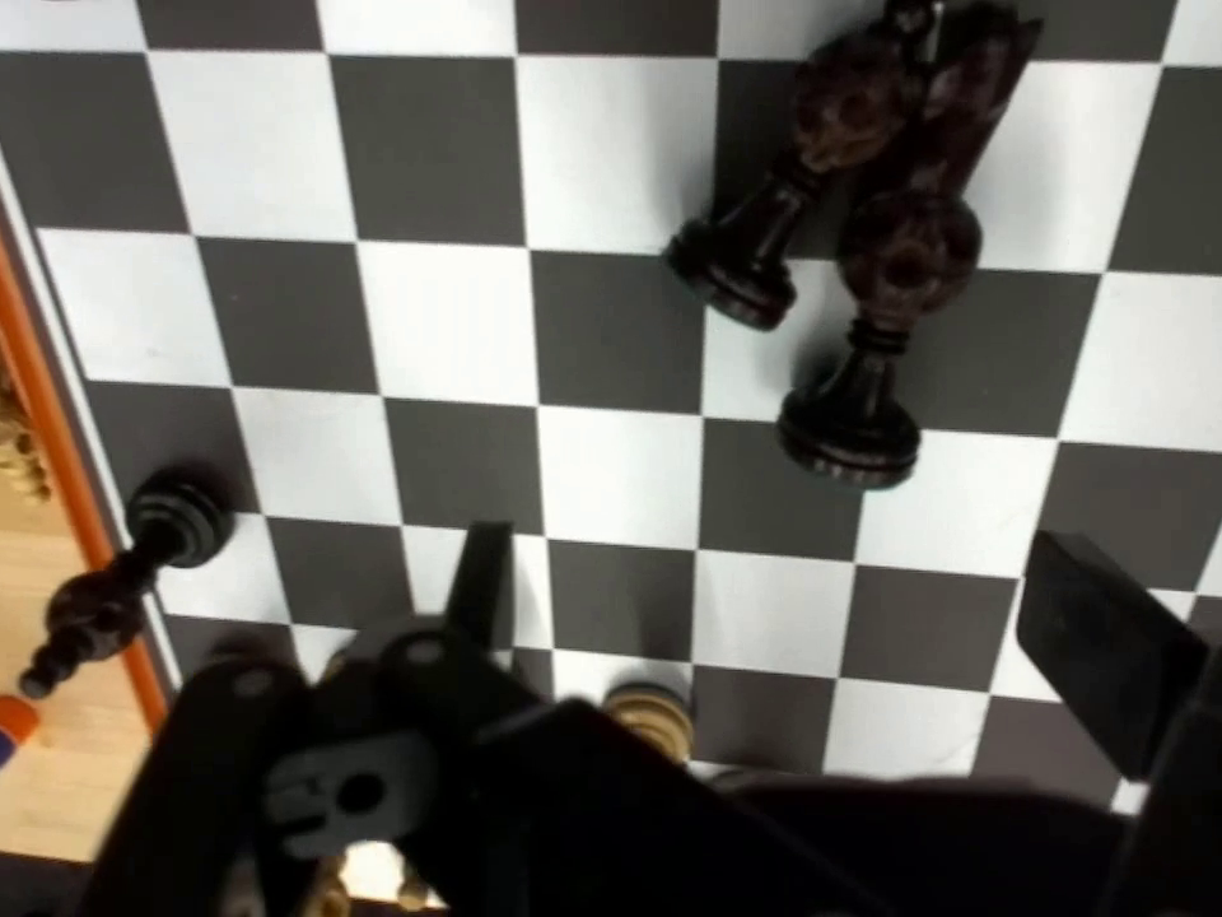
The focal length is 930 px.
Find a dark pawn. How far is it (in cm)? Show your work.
Location: (178, 520)
Edges: (19, 682), (207, 491)
Span in pixels = sqrt((207 - 19)^2 + (682 - 491)^2) = 268 px
True span ≈ 6.6 cm
Depth = focal length * true span / span in pixels = 930 * 6.6 / 268 = 22.9 cm
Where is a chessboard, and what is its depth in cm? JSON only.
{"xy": [349, 195], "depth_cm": 20.6}
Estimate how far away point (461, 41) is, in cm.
18.5
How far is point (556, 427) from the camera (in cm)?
23.0
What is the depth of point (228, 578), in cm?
27.4
